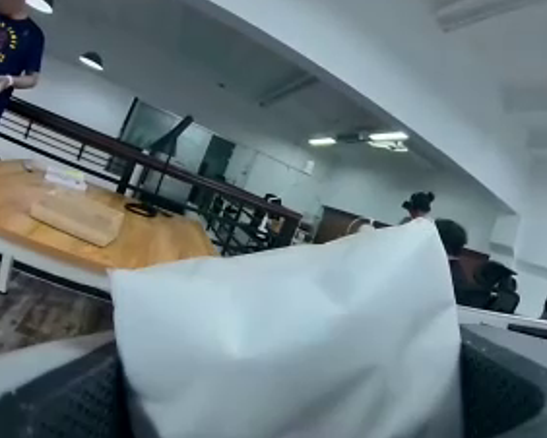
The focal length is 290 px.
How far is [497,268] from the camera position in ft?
4.48

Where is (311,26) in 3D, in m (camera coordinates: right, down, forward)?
(0.276, -1.514, 2.000)

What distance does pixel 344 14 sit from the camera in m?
2.09

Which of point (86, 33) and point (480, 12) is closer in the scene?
point (480, 12)

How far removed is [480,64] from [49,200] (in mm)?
4098

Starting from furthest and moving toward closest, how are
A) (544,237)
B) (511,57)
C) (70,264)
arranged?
(544,237) > (511,57) > (70,264)

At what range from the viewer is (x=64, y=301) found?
1612 mm

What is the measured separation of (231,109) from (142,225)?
6578 millimetres

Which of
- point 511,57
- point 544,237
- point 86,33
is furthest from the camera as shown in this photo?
point 86,33

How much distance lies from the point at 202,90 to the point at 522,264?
24.370 feet

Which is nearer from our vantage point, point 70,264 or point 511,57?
point 70,264

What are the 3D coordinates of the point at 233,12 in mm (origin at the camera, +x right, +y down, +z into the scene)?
(-305, -1435, 1763)

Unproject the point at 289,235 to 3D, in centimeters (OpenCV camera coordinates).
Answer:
(13.4, 13.7, 240.6)

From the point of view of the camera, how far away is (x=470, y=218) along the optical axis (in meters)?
4.50

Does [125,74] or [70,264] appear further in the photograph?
[125,74]

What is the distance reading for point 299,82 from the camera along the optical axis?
17.684ft

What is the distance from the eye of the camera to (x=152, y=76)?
20.365 feet

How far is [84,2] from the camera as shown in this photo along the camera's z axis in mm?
4347

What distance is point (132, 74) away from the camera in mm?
6041

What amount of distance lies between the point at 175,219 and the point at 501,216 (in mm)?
4653

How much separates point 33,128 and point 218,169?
183.19 inches

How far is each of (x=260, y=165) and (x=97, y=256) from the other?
22.838 feet

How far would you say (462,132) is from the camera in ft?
9.23
